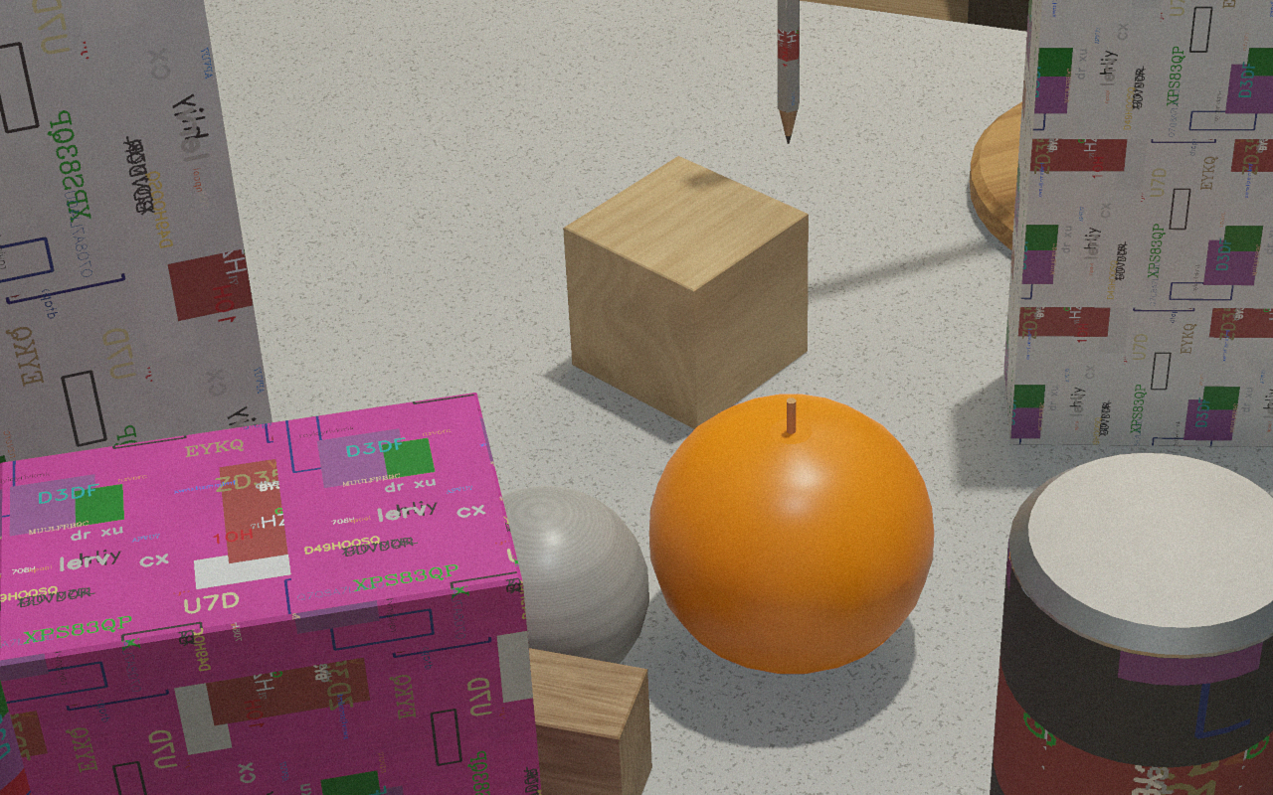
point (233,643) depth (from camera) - 48.2cm
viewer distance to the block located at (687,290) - 73.3cm
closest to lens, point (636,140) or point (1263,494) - point (1263,494)
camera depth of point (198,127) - 63.1cm
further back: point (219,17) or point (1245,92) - point (219,17)
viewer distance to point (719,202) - 76.8cm
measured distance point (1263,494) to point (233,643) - 22.9cm
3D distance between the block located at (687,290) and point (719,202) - 4.7cm
